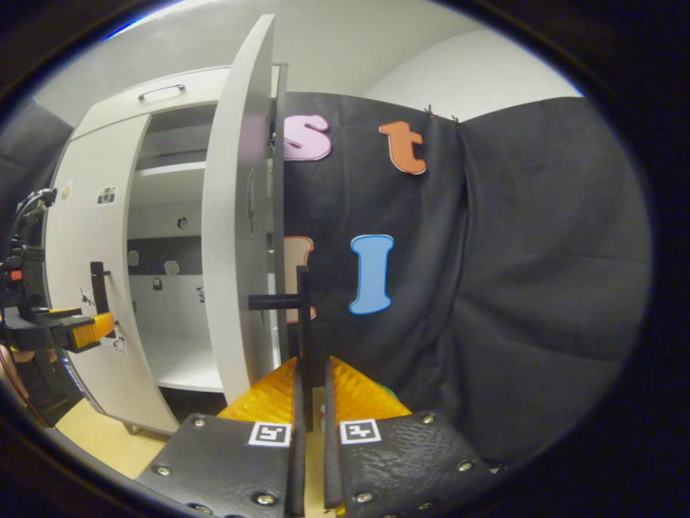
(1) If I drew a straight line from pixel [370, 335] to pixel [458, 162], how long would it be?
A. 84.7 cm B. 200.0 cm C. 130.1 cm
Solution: A
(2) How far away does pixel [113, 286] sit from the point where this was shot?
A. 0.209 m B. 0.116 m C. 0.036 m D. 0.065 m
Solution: A
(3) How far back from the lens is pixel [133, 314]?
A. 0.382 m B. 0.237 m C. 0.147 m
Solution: B
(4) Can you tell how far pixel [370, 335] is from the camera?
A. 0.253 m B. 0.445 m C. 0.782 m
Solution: C
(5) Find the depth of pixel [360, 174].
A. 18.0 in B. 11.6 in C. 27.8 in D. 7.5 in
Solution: C
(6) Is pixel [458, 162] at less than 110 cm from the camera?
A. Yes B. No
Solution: A
